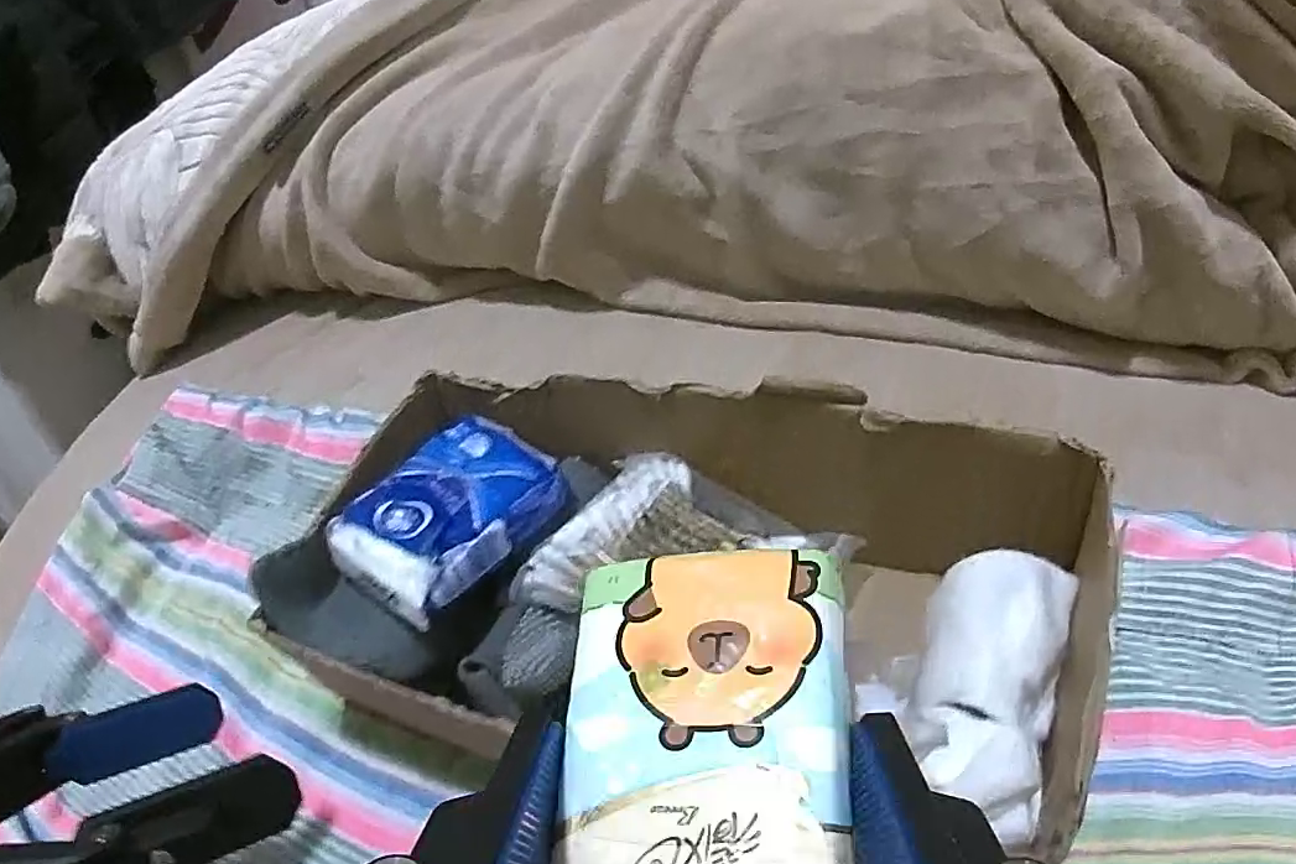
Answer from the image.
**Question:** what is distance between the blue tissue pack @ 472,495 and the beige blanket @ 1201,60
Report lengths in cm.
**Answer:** ~37.7 centimeters

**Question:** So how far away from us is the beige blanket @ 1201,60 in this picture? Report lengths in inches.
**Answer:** ~9.9 inches

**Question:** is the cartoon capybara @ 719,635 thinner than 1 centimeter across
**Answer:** Nope

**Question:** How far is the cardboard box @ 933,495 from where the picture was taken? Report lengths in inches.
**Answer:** ~9.2 inches

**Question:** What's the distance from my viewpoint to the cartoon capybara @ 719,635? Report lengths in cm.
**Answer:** ~11.8 centimeters

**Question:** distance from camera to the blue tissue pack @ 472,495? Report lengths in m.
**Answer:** ~0.246 meters

